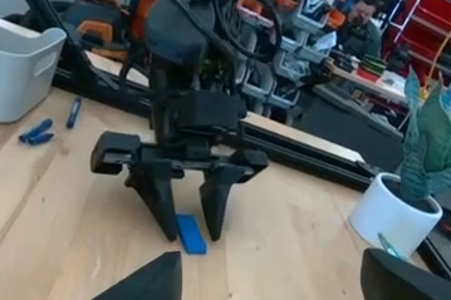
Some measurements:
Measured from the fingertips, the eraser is 30 centimetres away.
